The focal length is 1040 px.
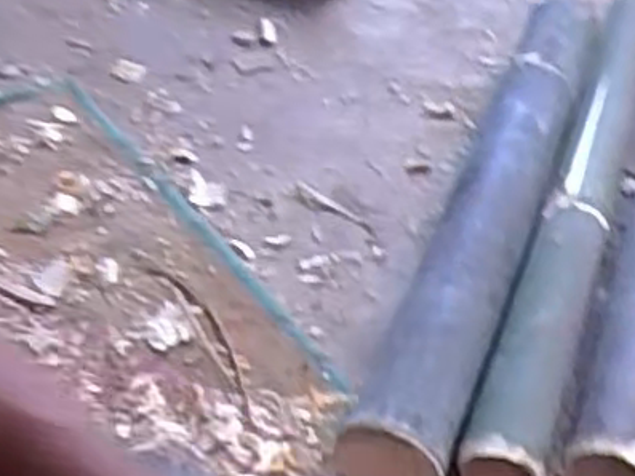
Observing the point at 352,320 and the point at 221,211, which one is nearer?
the point at 352,320

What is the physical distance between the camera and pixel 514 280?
786 millimetres

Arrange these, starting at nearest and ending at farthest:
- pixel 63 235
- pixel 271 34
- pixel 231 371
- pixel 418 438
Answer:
pixel 418 438 → pixel 231 371 → pixel 63 235 → pixel 271 34

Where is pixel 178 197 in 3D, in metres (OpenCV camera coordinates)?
(-0.119, -0.034, 0.925)

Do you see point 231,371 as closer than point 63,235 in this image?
Yes

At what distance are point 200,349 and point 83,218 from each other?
177mm

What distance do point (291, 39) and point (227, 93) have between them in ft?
0.385

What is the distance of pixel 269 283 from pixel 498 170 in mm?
208

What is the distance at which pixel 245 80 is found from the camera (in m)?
1.061

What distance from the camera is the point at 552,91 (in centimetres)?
95.2

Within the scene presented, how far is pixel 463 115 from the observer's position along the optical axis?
101.7 cm

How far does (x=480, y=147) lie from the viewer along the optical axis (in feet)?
2.870

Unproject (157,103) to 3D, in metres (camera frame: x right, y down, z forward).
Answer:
(-0.149, -0.126, 1.019)

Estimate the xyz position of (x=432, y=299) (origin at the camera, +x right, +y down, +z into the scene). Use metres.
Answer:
(0.081, 0.043, 0.730)

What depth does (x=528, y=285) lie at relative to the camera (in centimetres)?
77.0

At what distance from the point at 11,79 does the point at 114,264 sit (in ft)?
0.913

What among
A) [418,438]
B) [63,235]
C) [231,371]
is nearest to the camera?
[418,438]

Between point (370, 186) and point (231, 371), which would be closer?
point (231, 371)

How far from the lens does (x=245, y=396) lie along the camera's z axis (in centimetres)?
76.5

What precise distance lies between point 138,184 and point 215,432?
11.12 inches

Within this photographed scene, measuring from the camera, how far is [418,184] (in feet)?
3.099

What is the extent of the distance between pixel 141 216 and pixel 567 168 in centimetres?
36.5

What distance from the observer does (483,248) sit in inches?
30.42
